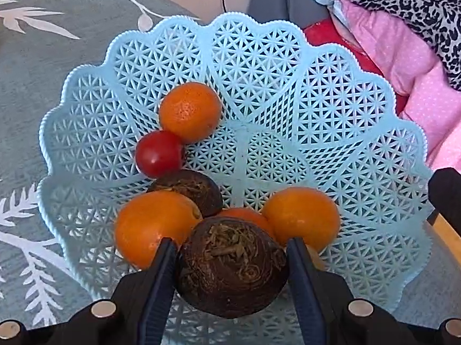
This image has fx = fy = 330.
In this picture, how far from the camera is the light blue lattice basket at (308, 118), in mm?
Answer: Roughly 234 mm.
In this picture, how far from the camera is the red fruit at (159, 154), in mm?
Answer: Roughly 185 mm.
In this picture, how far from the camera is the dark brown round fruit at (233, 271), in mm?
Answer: Roughly 103 mm.
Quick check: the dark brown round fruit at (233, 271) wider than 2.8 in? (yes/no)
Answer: No.
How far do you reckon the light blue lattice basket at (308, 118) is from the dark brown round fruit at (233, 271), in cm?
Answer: Roughly 15.7 cm.
